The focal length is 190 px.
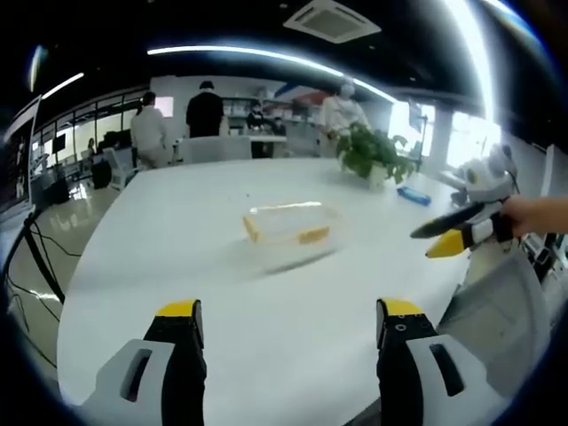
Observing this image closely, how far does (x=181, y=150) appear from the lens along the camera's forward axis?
92.1 centimetres

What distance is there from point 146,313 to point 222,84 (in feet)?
16.013

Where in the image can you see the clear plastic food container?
(289, 225)

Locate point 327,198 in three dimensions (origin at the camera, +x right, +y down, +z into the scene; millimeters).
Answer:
(134, -54, 647)

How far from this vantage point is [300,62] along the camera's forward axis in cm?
312.1

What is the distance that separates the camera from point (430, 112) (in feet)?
10.529

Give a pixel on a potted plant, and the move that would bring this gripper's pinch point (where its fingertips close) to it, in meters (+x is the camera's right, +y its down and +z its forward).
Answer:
[371, 156], offset (0.353, -0.295, 0.603)

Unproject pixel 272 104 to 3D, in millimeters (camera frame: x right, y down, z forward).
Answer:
(-442, -2945, 4457)

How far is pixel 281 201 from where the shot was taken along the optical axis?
582 millimetres

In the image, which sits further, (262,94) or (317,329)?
(262,94)

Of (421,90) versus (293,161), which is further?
(421,90)

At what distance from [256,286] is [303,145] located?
2223mm

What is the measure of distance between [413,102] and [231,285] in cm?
248.2

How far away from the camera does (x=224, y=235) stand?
39.4 cm

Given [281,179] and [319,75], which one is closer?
[281,179]

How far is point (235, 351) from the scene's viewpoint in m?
0.175

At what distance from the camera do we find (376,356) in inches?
6.68

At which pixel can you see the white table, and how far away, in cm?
[222, 302], 24.0 cm

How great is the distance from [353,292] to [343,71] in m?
5.047

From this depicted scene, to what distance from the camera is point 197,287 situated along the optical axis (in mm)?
255
